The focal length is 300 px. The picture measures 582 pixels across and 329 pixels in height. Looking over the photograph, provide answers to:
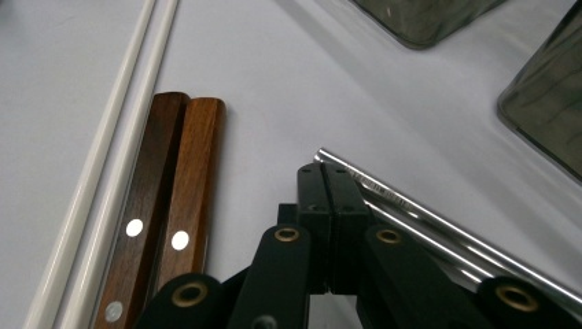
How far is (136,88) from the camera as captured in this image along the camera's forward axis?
0.145 meters

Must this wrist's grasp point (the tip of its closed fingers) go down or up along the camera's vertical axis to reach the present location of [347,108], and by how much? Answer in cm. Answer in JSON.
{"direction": "up", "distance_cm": 3.0}

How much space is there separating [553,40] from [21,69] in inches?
9.35

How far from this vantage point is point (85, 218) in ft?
0.385

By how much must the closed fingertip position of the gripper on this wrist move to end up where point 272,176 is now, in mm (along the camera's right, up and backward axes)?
(-16, 2, -5)

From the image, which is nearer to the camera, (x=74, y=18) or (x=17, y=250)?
(x=17, y=250)

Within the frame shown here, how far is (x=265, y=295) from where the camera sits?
51 mm

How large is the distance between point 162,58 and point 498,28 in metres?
0.166

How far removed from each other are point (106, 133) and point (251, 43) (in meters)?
0.082

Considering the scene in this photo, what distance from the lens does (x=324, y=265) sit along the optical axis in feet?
0.240

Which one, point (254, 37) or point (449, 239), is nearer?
point (449, 239)

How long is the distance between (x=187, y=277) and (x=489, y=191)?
10.5cm

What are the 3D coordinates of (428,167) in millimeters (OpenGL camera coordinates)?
(53, -1, -113)

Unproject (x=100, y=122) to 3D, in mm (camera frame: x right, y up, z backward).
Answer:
(-89, 20, -139)

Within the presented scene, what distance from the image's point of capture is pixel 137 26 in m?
0.166

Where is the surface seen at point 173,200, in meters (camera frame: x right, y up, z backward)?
(-0.042, -0.013, -0.107)

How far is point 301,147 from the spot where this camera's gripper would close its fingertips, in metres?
0.017

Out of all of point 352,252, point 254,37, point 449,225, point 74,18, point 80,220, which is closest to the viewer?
point 352,252

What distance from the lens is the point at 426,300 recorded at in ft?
0.161

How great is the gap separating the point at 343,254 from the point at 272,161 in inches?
2.27

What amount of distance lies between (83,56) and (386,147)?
164mm

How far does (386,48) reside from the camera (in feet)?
0.462

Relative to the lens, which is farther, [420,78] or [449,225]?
[420,78]

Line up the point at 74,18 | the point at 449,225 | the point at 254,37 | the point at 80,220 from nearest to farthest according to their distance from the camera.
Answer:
the point at 449,225 < the point at 80,220 < the point at 254,37 < the point at 74,18

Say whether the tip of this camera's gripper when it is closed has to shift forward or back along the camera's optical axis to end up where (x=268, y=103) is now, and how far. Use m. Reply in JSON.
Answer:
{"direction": "forward", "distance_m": 0.021}

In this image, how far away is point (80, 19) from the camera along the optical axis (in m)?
0.174

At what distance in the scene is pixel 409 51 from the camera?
0.139 metres
